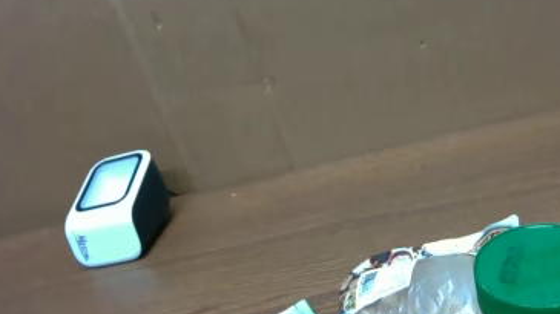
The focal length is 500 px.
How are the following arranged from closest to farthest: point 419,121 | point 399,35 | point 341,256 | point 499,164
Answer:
point 341,256 < point 499,164 < point 399,35 < point 419,121

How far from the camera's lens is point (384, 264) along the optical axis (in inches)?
14.42

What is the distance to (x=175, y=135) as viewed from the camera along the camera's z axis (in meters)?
0.68

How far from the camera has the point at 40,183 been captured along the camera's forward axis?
2.500 ft

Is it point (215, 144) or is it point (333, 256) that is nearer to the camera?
point (333, 256)

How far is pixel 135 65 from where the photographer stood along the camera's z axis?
0.64 m

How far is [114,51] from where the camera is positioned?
0.64m

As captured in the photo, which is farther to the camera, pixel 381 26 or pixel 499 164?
pixel 381 26

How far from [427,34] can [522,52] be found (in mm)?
108

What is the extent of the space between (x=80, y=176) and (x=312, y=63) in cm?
37.9

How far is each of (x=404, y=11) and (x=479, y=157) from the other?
0.18 m

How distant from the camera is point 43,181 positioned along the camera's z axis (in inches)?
29.89

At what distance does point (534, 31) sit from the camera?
52.1cm

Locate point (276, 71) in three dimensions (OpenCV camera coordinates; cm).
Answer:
(-0.2, -10.3, 60.7)

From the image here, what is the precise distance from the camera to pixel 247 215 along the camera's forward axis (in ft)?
1.91

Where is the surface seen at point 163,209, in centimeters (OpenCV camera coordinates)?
(-14.2, 6.5, 63.3)

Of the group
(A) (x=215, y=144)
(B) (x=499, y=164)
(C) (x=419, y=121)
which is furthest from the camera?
(A) (x=215, y=144)

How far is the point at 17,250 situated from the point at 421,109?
1.935ft

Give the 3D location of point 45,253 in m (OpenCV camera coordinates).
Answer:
(-0.309, 0.129, 0.687)

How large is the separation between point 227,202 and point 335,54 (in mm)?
225

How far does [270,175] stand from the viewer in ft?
2.18

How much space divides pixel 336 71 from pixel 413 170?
0.15 meters

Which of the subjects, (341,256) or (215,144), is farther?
(215,144)
